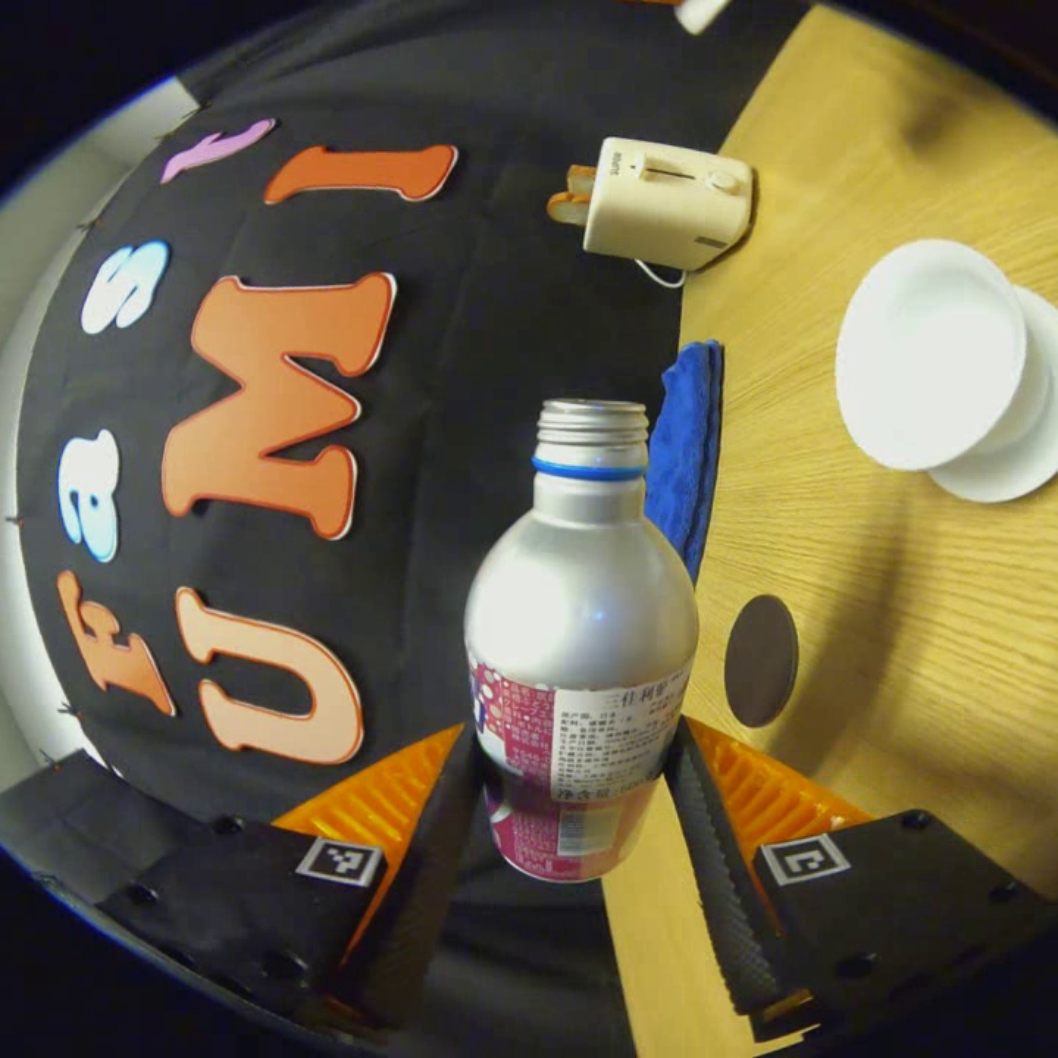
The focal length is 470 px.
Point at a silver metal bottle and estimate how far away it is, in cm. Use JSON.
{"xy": [581, 632], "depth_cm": 9.5}
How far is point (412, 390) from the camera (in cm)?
51.1
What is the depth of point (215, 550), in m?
0.509
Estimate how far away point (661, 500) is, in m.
0.452
